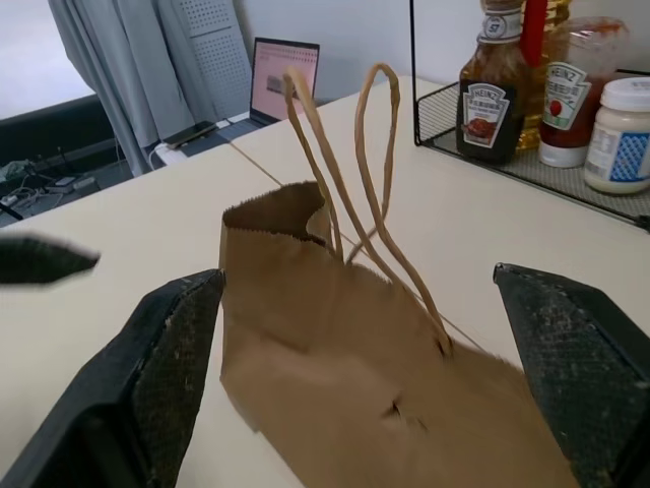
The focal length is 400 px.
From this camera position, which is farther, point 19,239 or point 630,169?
point 630,169

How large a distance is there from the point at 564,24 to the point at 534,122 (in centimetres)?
10.0

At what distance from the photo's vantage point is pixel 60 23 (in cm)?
118.3

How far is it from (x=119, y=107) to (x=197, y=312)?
1.485 m

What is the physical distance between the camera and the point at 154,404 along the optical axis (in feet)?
0.210

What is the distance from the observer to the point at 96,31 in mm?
1199

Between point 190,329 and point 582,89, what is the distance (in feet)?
1.516

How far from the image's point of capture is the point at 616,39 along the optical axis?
0.375m

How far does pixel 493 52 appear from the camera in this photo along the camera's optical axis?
42.5cm

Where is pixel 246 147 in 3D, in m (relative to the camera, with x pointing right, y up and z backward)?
(-0.124, 0.161, -0.675)

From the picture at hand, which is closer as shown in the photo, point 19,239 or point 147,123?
point 19,239

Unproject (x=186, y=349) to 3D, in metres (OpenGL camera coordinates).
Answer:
(-0.026, -0.020, -0.076)

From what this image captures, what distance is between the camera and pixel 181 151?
1.097m

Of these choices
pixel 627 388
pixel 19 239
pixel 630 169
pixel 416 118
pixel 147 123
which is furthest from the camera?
pixel 147 123

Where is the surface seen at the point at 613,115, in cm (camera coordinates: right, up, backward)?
(27.2, 11.9, -36.8)

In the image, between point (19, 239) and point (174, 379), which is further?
point (19, 239)

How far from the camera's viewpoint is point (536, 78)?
0.431 m

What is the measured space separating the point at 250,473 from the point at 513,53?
1.493 ft

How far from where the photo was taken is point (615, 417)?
6.2cm

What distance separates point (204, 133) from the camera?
45.79 inches

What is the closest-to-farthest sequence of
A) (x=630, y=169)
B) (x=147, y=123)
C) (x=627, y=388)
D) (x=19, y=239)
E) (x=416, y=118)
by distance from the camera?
(x=627, y=388) < (x=19, y=239) < (x=630, y=169) < (x=416, y=118) < (x=147, y=123)

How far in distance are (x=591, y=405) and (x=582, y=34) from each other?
1.457 feet

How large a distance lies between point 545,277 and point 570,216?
14.53 inches
